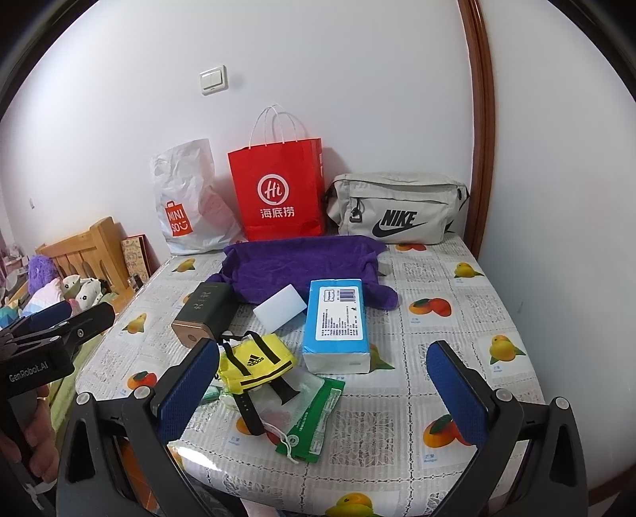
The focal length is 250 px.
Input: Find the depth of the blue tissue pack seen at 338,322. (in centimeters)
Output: 34.4 centimeters
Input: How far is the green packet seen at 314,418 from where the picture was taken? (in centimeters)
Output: 27.2 centimeters
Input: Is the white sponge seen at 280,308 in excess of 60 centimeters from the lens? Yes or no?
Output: no
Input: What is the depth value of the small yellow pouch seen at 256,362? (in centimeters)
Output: 30.8 centimeters
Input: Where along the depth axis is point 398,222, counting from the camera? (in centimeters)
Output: 59.5 centimeters
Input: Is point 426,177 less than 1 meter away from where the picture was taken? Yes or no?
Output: yes
